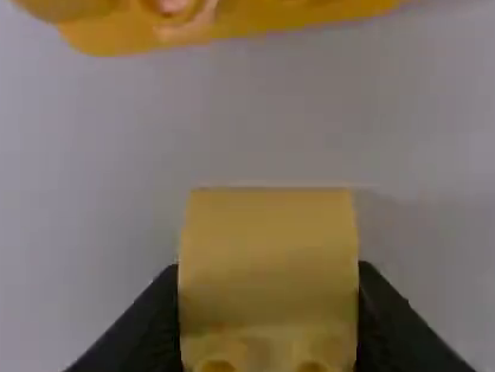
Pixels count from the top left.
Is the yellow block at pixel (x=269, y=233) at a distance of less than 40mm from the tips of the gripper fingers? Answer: Yes.
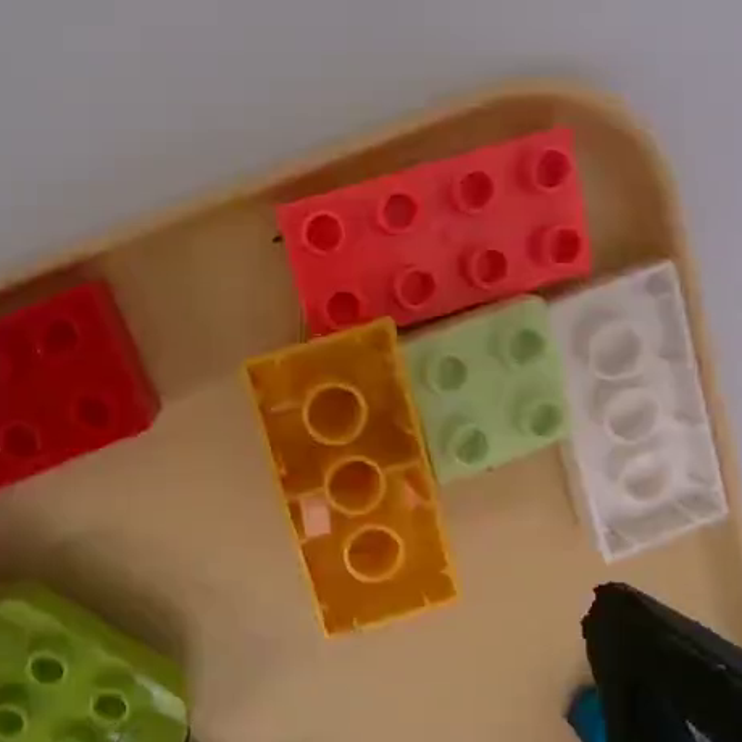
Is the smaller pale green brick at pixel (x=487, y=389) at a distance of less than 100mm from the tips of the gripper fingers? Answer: Yes.
